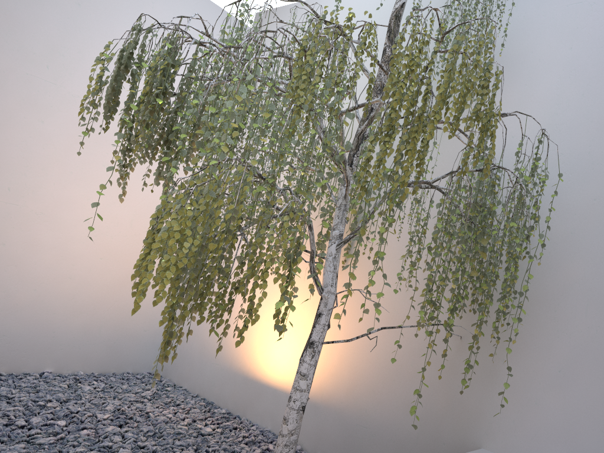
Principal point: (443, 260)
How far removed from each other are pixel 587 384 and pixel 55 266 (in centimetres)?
379

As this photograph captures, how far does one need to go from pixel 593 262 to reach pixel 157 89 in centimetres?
208

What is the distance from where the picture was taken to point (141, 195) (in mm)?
4039

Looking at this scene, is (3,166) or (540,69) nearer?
(540,69)

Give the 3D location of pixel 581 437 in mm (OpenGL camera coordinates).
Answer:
(673, -834, -2324)

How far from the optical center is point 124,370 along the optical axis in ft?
13.5

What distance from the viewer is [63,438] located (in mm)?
2608

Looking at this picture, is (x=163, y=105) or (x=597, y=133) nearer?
(x=163, y=105)

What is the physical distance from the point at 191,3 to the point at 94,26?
0.81 meters

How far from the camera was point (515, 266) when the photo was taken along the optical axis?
2.31 m

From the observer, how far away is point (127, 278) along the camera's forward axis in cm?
404

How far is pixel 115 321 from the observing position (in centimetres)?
401

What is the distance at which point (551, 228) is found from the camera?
262cm

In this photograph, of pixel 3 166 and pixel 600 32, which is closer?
pixel 600 32

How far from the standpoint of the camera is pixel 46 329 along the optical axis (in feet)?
11.9

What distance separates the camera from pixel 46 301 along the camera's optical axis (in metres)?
3.61

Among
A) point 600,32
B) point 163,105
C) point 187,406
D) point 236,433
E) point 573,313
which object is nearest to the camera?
point 163,105

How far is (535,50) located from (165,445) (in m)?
3.07

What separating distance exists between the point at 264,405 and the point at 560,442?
2.15 metres

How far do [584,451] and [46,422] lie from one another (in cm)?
287

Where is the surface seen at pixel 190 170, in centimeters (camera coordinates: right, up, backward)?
(-102, 36, -199)

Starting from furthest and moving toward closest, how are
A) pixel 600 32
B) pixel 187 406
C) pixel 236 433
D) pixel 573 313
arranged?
pixel 187 406
pixel 236 433
pixel 600 32
pixel 573 313

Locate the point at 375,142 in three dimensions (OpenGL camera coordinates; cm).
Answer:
(-26, 45, -191)
